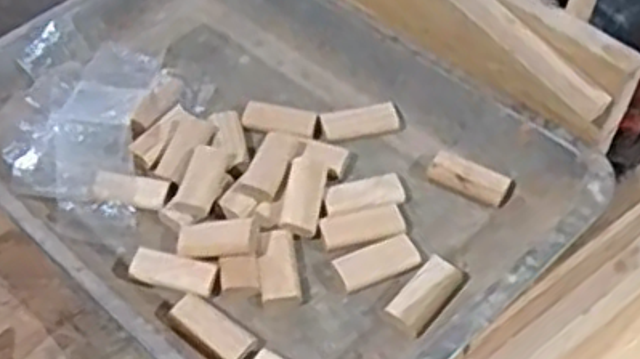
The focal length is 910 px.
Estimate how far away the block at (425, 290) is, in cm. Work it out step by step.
Opposite edges: (452, 263), (399, 326)
Actual size ≈ 4.9 cm
Apparent size = √((452 − 399)² + (326 − 263)²) = 82 px
Distance = focal length × actual size / apparent size = 910 × 4.9 / 82 = 54.4 cm
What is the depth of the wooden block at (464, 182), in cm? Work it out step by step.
Opposite edges: (429, 161), (509, 196)
Actual size ≈ 5.8 cm
Apparent size = √((509 − 429)² + (196 − 161)²) = 87 px
Distance = focal length × actual size / apparent size = 910 × 5.8 / 87 = 60.7 cm
